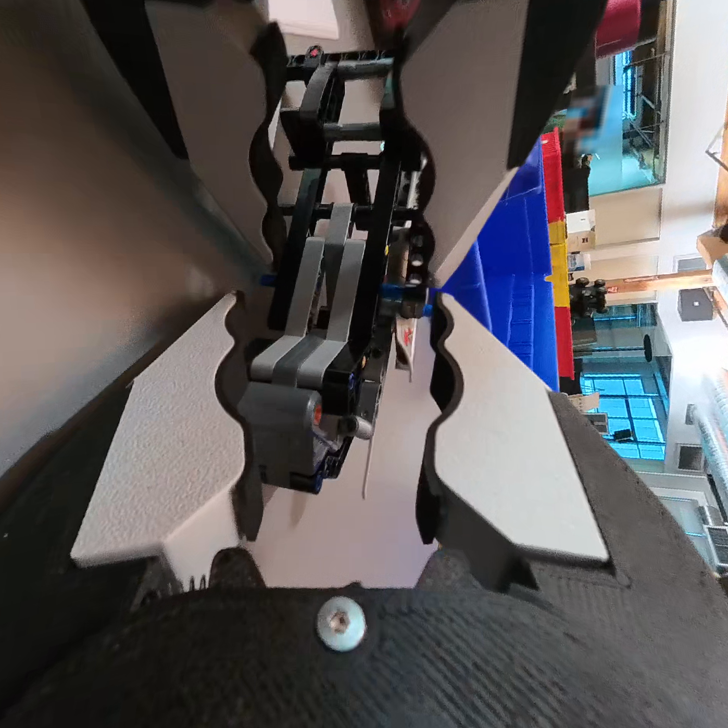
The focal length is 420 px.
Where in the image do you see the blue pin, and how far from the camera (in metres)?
(398, 291), 0.147 metres

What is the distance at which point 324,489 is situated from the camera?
213mm

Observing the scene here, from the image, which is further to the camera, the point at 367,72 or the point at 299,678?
the point at 367,72

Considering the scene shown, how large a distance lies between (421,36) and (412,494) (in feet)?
0.986

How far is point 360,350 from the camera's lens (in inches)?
5.40

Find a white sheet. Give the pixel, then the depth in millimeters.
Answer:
(399,446), 311 millimeters

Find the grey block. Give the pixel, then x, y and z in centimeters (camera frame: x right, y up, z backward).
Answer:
(278,426), at (-2.4, -1.7, -11.6)

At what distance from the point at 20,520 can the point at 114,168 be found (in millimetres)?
94

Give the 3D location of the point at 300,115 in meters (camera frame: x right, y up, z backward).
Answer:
(-0.024, 0.092, -0.147)

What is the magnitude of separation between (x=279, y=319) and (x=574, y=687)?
12.4cm

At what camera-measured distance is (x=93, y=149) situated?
10.5 cm

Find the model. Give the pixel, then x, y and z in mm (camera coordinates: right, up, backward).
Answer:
(315, 301), at (-18, 23, -150)

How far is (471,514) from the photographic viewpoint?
7.0 centimetres

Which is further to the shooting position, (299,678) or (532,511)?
(532,511)

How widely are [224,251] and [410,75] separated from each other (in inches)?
3.61

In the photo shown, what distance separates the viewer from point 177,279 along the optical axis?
0.429ft

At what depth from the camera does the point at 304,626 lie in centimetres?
5.2

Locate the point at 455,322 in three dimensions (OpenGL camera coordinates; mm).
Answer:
(24, 12, -114)

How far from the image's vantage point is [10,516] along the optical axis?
6.4cm

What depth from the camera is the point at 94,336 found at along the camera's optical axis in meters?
0.106
